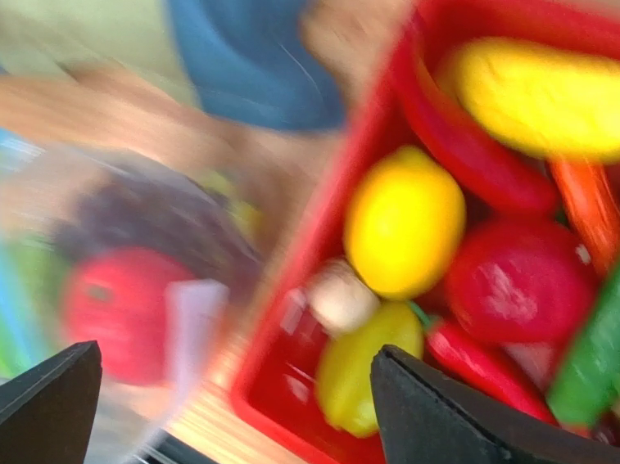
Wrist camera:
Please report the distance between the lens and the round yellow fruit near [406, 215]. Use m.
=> Roughly 0.308m.
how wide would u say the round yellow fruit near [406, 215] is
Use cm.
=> Roughly 7.0cm.
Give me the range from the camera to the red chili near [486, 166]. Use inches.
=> Roughly 12.0in.
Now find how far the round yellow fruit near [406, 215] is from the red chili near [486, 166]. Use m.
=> Roughly 0.054m.
